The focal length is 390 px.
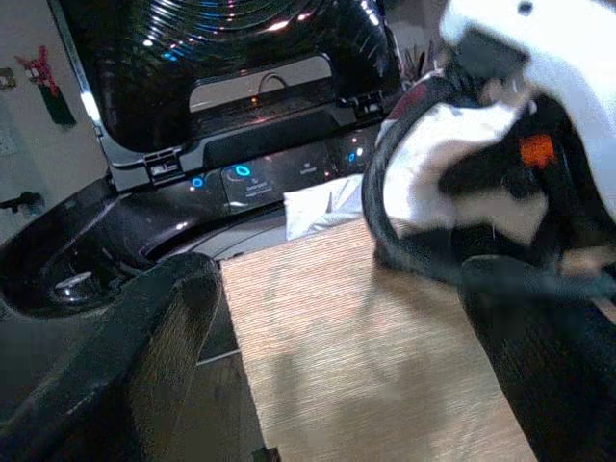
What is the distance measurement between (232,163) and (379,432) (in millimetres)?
463

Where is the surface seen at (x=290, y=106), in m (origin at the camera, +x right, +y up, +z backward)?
(-0.033, 0.199, -0.613)

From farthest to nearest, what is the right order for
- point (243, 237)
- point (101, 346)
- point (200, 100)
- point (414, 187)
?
point (243, 237)
point (200, 100)
point (414, 187)
point (101, 346)

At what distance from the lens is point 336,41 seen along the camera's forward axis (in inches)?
23.00

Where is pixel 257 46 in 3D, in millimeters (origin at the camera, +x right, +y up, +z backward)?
(-77, 268, -559)

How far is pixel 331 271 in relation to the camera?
233 millimetres

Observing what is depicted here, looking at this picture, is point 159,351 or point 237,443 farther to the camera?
point 237,443

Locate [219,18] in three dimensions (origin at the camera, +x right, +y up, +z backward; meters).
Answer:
(-0.127, 0.299, -0.542)

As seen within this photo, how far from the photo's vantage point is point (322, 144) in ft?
2.081

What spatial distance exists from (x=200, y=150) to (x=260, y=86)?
0.133m

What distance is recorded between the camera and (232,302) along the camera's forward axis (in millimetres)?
229

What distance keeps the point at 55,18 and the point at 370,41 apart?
0.442 meters

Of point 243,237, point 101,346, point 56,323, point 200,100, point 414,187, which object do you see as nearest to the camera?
point 101,346

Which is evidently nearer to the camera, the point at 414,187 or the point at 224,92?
the point at 414,187

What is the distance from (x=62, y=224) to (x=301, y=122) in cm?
36.5

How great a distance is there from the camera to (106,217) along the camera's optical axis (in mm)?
475

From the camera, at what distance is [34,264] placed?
0.958 feet

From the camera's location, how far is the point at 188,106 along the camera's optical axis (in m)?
0.562

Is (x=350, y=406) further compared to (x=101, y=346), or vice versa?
(x=350, y=406)

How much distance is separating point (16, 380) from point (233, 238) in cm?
43.8

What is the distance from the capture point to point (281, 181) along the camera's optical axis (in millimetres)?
637

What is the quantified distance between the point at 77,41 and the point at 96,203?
9.04 inches

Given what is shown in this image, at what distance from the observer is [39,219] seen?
0.373 metres
